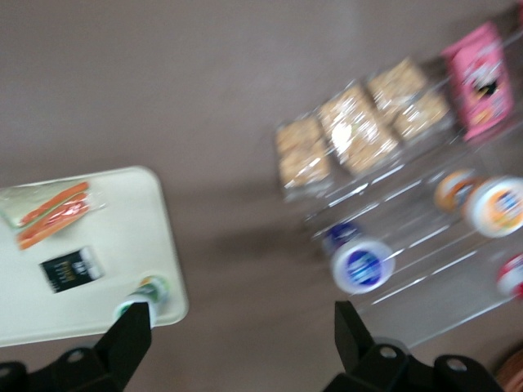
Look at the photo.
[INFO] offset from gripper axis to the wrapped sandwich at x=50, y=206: 28 cm left / 0 cm up
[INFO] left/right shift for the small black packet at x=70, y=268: 29 cm left
